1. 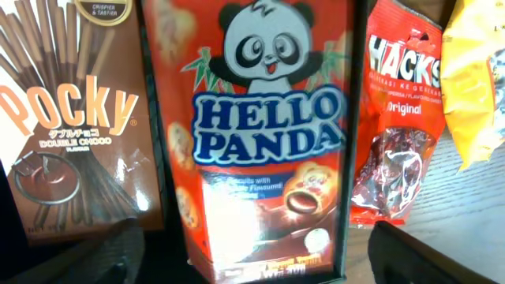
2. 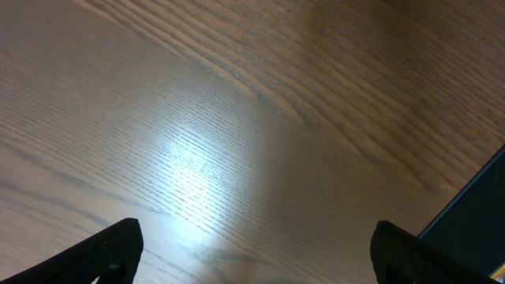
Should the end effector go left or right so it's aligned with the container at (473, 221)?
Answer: From what I can see, right.
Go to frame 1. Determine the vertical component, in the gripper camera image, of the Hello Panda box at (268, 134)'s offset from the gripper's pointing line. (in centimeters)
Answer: It's 3.3 centimetres up.
